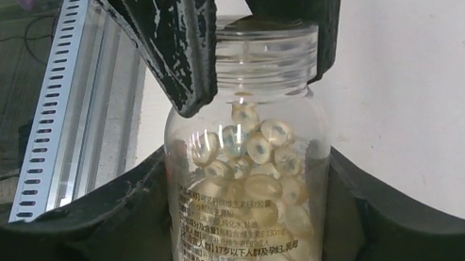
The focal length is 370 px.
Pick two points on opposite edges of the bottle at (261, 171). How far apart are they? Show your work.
Actual size ≈ 4.7 cm
Endpoints: (167, 171), (326, 171)
Size in the image = 326 - 167 = 159 px
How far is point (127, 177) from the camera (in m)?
0.101
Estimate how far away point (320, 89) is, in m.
0.363
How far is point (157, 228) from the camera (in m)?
0.103
